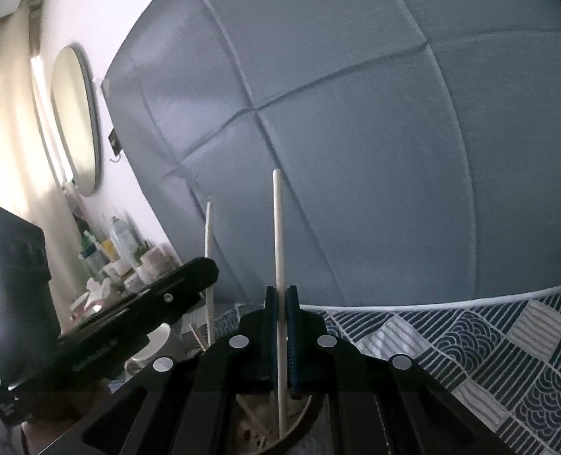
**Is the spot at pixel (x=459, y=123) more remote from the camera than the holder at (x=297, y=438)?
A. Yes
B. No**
A.

